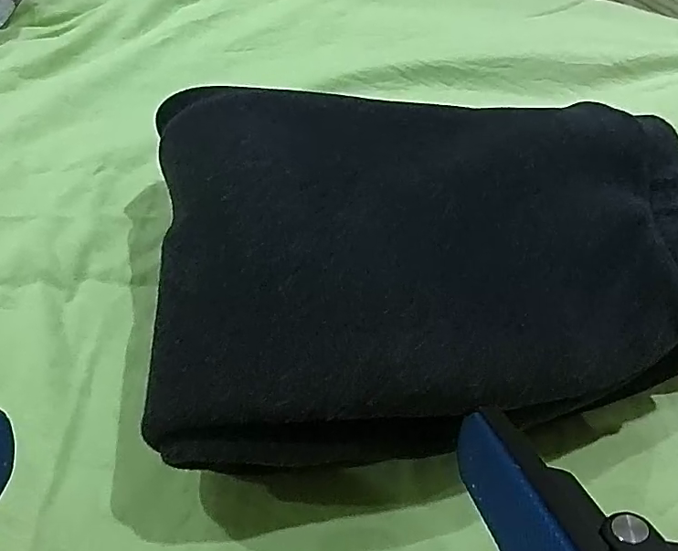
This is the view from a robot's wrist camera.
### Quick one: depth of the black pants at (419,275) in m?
approx. 0.182 meters

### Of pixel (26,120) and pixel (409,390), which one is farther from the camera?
pixel (26,120)

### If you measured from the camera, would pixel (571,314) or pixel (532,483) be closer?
pixel (532,483)

